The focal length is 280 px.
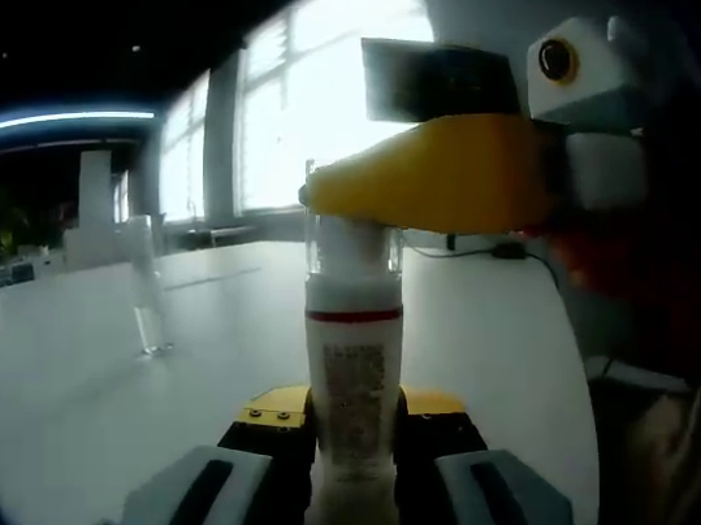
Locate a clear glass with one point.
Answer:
[145, 285]

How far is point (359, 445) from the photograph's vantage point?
0.253 ft

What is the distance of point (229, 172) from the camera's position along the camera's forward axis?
2175 mm

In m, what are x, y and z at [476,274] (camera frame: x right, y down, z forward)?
(0.219, 0.021, 0.446)

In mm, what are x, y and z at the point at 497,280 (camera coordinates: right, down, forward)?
(239, 27, 404)

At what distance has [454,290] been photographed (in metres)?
0.36

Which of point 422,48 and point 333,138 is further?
point 333,138

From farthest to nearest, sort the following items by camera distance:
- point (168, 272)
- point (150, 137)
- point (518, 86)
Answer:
1. point (150, 137)
2. point (518, 86)
3. point (168, 272)

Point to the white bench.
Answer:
(76,369)

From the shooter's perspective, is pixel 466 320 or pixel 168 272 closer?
pixel 466 320

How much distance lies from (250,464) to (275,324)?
22.8 cm

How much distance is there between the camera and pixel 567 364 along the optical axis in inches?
5.82

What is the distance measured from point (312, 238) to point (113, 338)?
29.1 centimetres

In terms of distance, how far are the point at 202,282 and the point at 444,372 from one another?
1.512 ft

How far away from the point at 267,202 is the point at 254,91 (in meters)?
1.03

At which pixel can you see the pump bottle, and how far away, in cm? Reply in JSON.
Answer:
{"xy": [354, 369], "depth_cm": 7.4}

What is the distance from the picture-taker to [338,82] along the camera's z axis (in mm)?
1465

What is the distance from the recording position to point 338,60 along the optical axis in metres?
1.44

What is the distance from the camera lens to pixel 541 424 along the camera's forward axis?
101 millimetres

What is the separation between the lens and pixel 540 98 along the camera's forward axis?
101 millimetres
